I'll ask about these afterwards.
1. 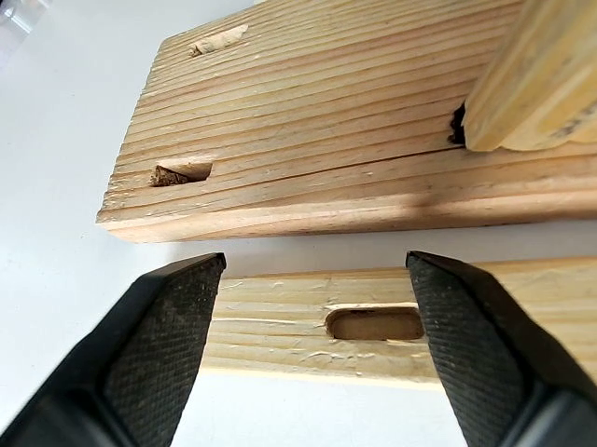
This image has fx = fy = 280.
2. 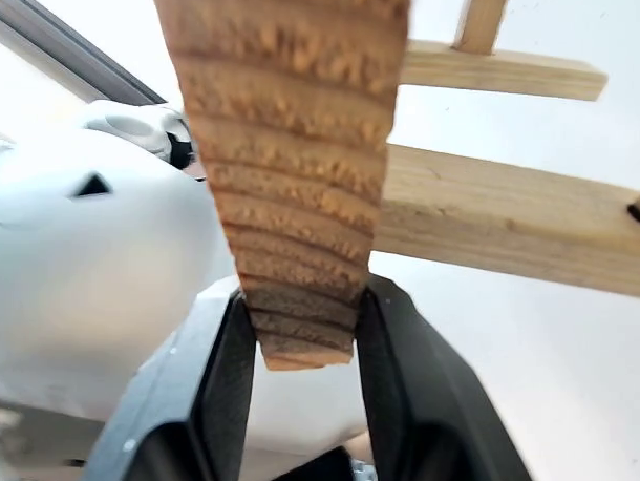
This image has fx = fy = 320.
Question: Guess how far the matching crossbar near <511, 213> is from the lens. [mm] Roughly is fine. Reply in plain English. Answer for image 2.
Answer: I'd say 82 millimeters.

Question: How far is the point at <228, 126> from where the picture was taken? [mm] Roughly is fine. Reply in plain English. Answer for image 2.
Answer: I'd say 61 millimeters.

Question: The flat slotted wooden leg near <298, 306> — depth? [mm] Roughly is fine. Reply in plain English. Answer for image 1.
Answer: That's 117 millimeters.

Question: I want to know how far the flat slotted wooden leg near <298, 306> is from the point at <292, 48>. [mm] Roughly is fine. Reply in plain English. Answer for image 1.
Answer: They're about 142 millimeters apart.

